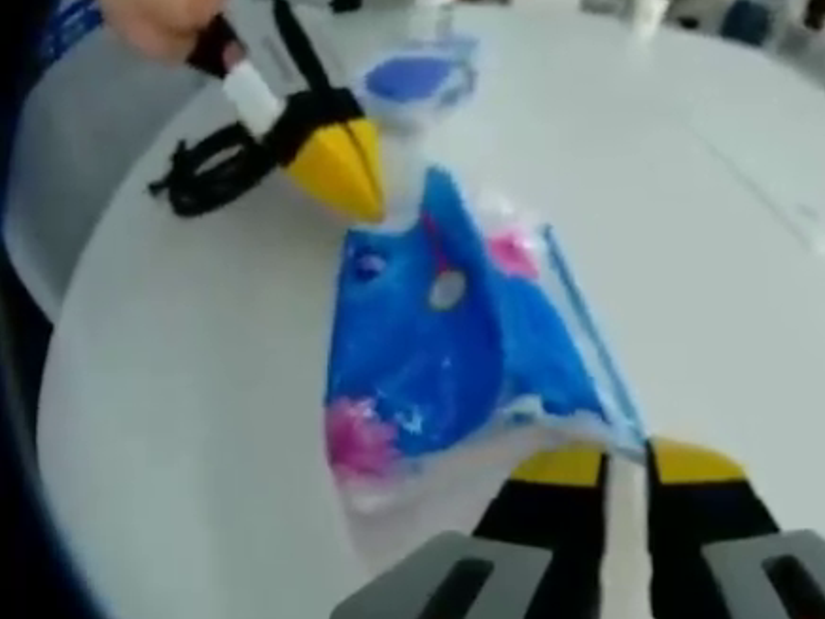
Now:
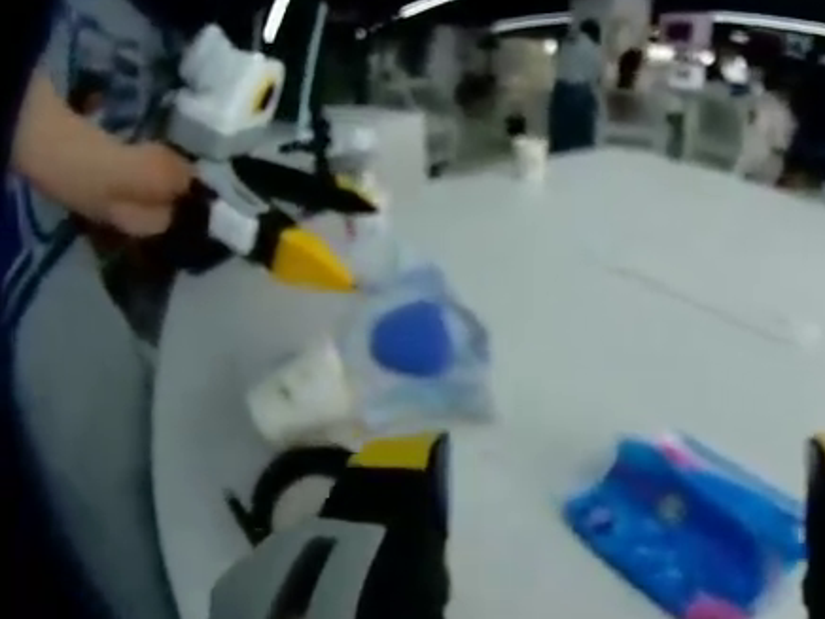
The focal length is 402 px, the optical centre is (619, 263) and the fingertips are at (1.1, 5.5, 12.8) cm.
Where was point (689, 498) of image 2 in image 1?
[470, 286]
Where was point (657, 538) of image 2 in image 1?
[402, 313]
